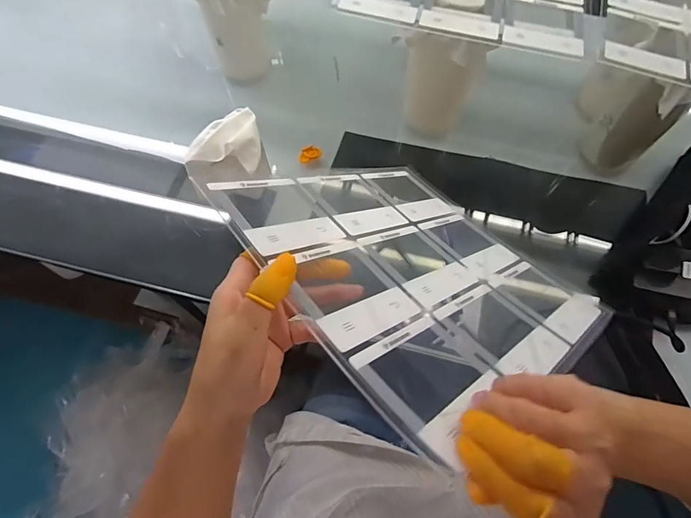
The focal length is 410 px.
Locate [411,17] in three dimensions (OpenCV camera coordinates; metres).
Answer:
(0.075, -0.270, 0.454)

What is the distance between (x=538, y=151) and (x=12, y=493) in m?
1.681

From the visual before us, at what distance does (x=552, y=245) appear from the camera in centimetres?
84.9

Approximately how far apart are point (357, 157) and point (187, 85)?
870 millimetres

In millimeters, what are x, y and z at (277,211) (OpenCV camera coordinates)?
(-101, -72, 616)

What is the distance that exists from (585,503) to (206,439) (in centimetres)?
21.9

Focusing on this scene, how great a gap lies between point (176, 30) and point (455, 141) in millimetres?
1012

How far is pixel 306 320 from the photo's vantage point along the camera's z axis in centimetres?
26.3

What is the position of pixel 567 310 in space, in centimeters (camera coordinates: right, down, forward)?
(21.0, 4.9, 37.7)

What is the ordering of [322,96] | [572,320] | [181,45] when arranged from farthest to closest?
[181,45]
[322,96]
[572,320]

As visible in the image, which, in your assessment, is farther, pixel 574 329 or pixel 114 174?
pixel 114 174

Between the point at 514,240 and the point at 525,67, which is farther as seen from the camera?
the point at 514,240

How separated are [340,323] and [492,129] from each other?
530 mm

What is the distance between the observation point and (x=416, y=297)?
0.323m

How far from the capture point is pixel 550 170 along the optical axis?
0.678 metres

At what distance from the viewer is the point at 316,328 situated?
10.28 inches

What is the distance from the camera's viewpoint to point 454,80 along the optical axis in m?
0.636

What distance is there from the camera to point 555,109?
2.157ft

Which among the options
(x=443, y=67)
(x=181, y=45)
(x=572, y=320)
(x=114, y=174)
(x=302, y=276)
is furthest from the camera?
(x=114, y=174)

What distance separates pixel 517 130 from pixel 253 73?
17.66 inches

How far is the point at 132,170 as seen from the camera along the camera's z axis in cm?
176.2

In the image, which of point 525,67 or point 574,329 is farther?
point 525,67

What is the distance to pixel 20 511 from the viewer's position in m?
1.235
